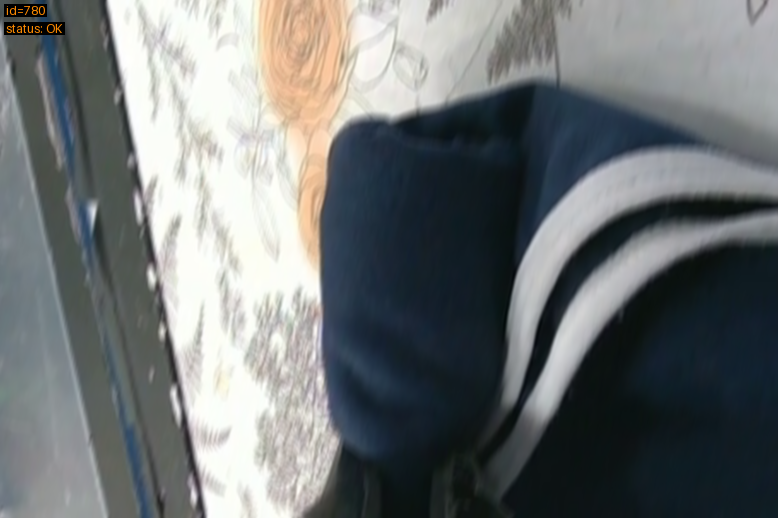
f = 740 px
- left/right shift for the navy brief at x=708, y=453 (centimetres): right: 4
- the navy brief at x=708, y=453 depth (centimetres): 10
